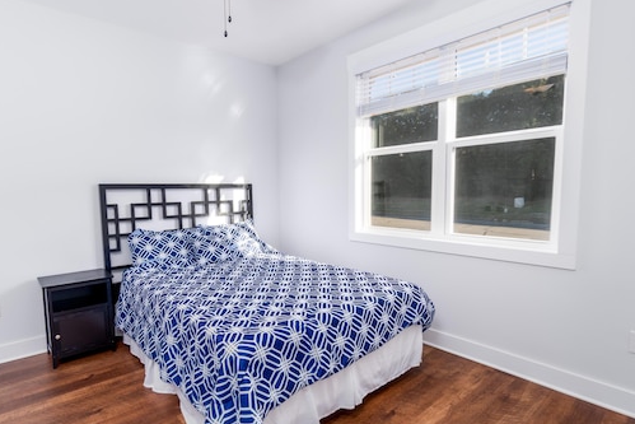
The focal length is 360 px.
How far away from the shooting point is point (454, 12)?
2.65 meters

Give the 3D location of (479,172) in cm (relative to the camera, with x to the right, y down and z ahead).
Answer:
(116, -28, 273)

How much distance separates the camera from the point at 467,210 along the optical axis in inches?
110

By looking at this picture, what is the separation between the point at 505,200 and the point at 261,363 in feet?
6.60

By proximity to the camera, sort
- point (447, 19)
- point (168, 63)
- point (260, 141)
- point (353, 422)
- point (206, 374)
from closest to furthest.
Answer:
1. point (206, 374)
2. point (353, 422)
3. point (447, 19)
4. point (168, 63)
5. point (260, 141)

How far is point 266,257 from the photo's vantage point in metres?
3.13

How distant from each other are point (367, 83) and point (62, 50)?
2.47 meters

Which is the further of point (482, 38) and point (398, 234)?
point (398, 234)

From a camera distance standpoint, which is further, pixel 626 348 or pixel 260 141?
pixel 260 141

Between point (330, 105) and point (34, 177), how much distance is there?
2.56 metres

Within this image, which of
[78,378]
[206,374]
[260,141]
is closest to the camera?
[206,374]

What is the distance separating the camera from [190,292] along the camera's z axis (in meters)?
2.18

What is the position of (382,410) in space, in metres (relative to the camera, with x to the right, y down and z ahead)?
(0.36, 1.11, 2.01)

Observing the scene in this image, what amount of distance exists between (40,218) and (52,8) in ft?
5.21

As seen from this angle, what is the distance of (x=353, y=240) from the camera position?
3413mm

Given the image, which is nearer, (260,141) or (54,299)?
(54,299)

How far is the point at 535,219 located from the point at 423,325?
100 cm

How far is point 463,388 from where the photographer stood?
2.26 m

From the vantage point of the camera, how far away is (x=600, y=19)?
2.11 metres

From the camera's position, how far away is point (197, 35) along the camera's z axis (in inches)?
126

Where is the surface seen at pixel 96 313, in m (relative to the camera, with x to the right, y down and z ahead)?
(-1.65, 0.76, 2.52)

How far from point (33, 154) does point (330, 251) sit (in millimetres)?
2645

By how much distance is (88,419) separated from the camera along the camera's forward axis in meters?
1.82
